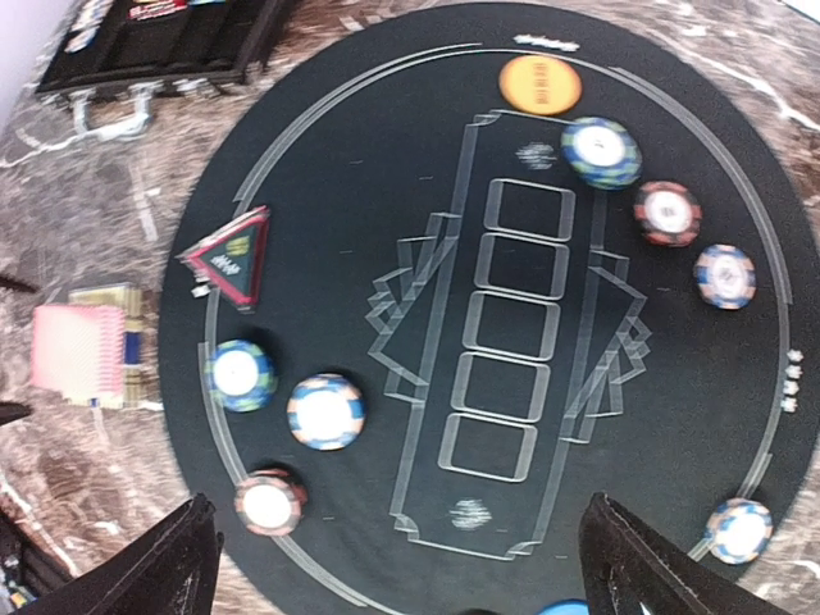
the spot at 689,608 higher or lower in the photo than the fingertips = lower
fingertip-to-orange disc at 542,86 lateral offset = right by 94 millimeters
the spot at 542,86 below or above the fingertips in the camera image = above
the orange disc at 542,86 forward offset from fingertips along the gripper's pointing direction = 233 millimeters
